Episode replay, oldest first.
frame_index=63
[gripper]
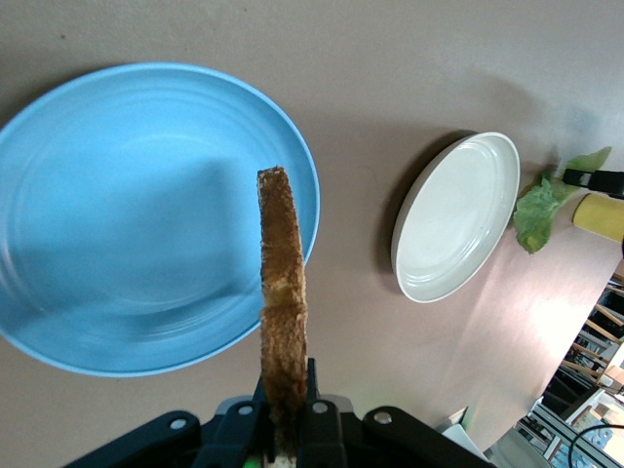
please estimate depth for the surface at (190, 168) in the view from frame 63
Roughly 231 millimetres.
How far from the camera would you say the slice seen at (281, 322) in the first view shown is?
Roughly 124 millimetres.
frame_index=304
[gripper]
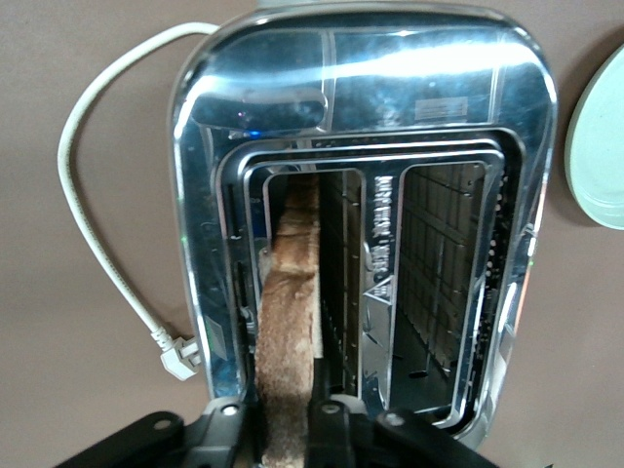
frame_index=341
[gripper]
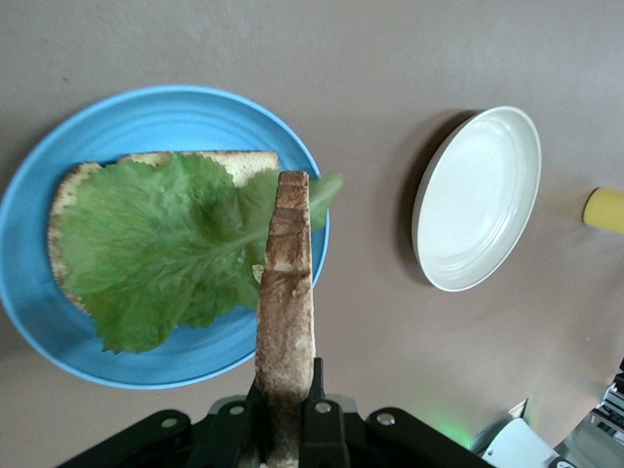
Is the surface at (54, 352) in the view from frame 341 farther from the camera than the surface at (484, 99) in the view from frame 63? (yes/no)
No.
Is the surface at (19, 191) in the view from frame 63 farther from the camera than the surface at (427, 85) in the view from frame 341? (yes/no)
No.
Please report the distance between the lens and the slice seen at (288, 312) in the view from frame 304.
Roughly 126 millimetres.
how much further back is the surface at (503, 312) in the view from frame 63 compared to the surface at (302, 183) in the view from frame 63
Roughly 404 millimetres.
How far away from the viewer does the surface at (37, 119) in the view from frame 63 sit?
Roughly 168 millimetres.
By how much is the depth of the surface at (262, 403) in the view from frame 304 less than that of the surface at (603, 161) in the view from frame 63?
424 millimetres.
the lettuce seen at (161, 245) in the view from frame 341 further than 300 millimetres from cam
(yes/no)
No.
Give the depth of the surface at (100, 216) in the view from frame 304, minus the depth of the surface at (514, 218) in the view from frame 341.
-163 millimetres.
